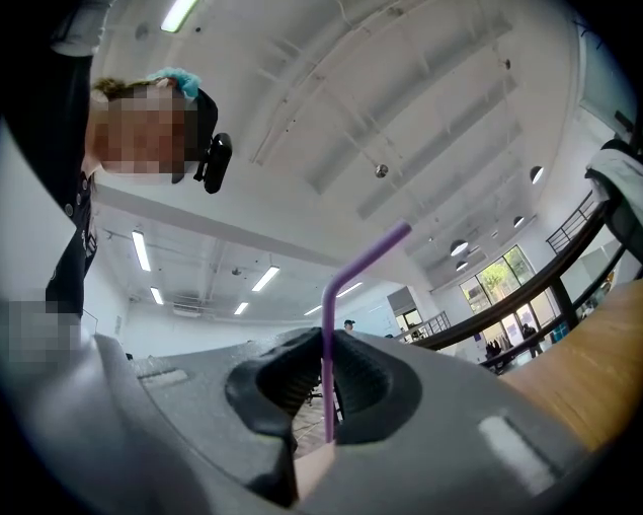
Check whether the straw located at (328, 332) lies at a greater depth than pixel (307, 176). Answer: no
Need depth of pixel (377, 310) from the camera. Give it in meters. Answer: The depth is 5.341 m.
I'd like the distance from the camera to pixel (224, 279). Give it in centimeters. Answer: Maybe 436.3 cm.
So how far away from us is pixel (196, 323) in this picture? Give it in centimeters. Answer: Roughly 460.1 cm from the viewpoint.
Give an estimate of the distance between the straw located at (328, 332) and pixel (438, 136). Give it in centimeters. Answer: That's roughly 425.8 cm.
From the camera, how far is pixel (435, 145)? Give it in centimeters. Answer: 245.0 cm.
